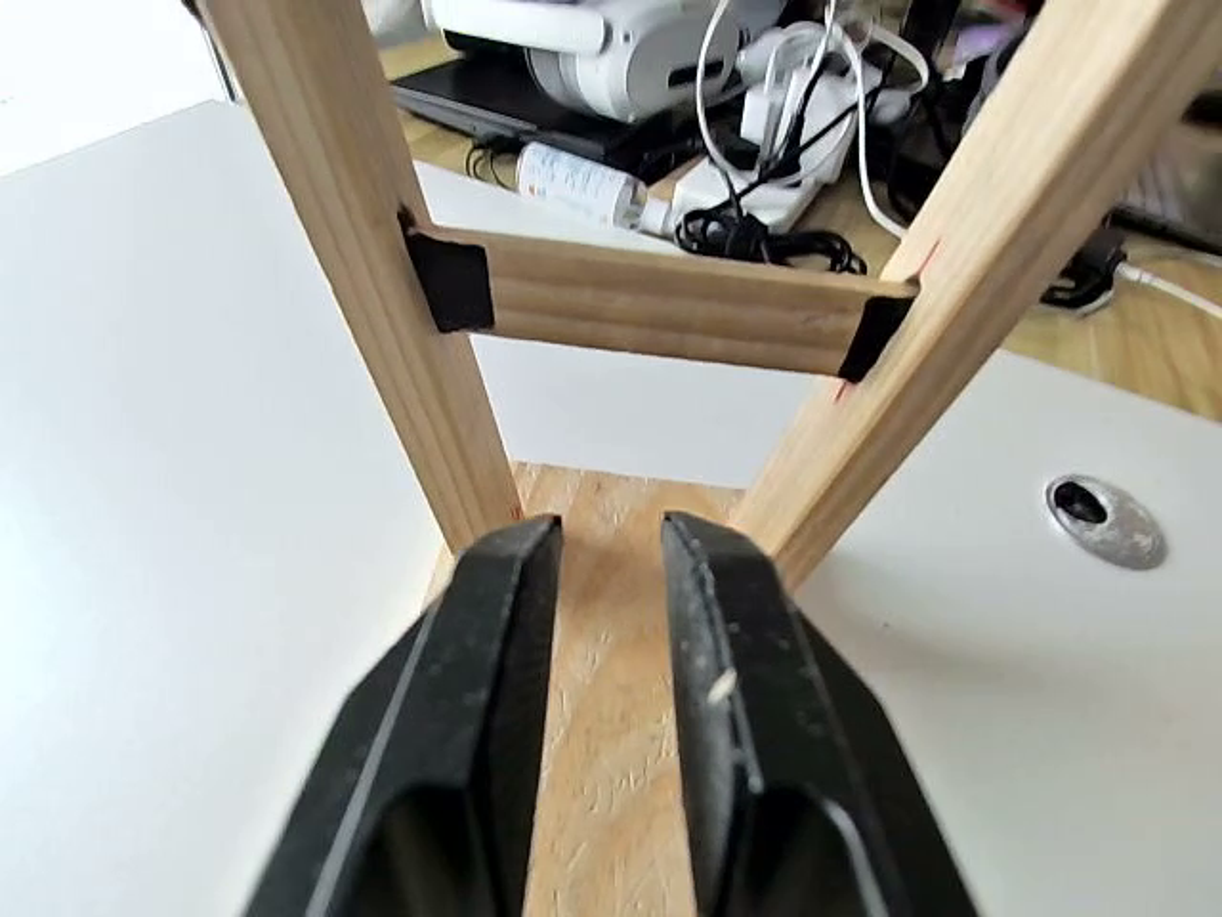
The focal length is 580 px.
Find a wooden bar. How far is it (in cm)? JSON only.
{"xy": [1100, 100], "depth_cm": 8.7}
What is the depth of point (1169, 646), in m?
0.243
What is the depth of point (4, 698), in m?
0.179
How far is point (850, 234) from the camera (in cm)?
46.9
